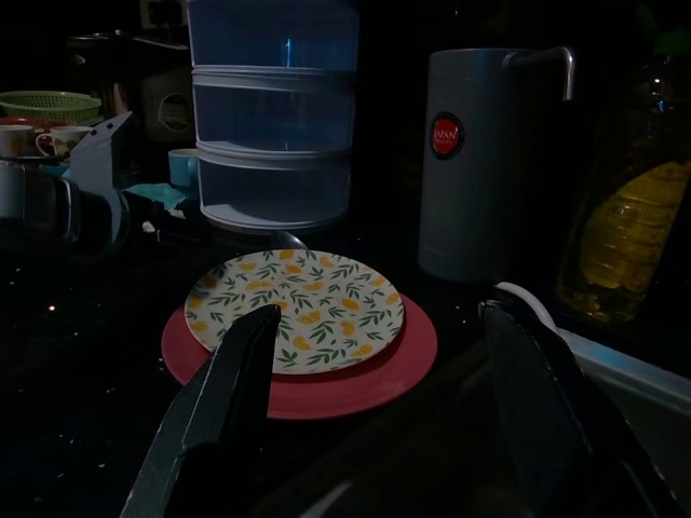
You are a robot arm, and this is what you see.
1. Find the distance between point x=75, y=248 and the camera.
~315 millimeters
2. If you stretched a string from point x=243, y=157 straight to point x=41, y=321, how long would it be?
~294 millimeters
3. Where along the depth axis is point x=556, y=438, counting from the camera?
~73 millimeters
